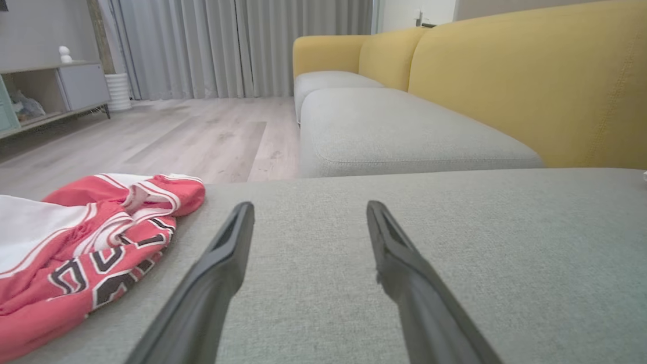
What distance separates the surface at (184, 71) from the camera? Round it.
11 feet
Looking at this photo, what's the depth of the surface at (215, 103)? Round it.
10 feet
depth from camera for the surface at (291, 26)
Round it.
11 feet
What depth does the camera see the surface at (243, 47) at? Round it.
11 feet
